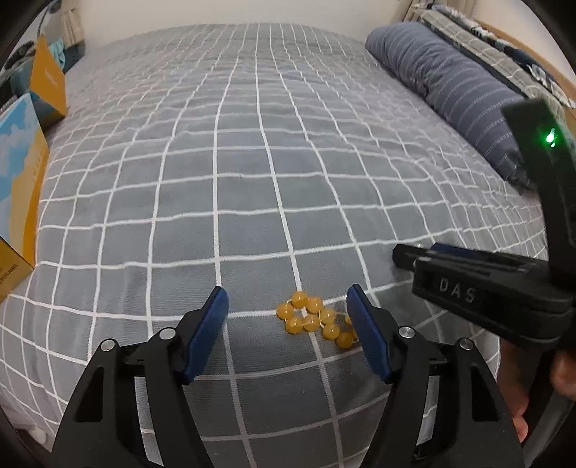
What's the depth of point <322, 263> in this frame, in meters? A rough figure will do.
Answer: 0.15 m
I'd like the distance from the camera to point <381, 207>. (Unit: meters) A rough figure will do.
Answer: 0.19 m
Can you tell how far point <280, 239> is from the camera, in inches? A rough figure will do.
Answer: 6 in
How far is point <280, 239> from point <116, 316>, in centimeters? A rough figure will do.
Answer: 13 cm
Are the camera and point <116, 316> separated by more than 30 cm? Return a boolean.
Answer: false
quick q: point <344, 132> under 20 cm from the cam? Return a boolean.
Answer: false
